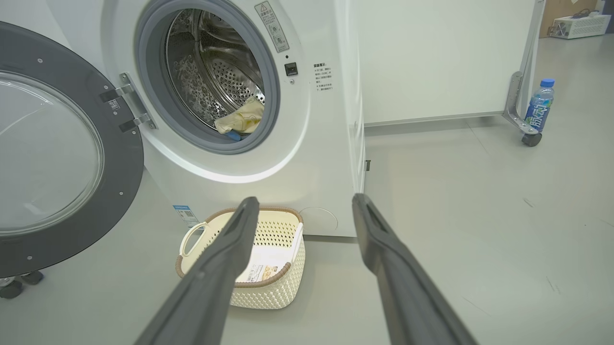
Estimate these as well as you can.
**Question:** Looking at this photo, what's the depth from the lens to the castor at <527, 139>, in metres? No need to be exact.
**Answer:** approx. 0.87 m

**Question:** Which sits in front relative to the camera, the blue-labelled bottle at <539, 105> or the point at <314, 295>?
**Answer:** the point at <314, 295>

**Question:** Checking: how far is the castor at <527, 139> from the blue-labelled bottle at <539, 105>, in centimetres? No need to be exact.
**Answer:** approx. 15 cm

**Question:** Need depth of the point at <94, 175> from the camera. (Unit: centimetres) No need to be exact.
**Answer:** approx. 50 cm

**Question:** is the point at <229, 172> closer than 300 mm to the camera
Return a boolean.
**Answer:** false

